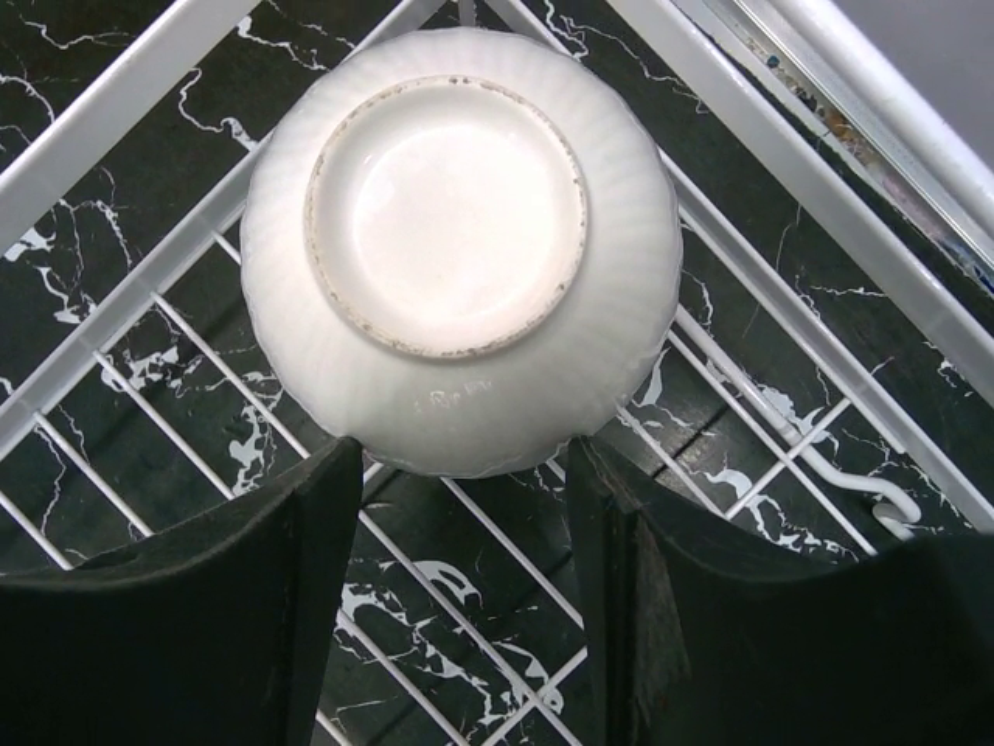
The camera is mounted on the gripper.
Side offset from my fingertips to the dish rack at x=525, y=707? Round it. 2 centimetres right.
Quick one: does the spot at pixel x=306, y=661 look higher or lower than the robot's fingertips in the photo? Lower.
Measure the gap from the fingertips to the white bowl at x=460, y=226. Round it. 6 centimetres.
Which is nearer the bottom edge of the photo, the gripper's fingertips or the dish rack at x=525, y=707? The dish rack at x=525, y=707.
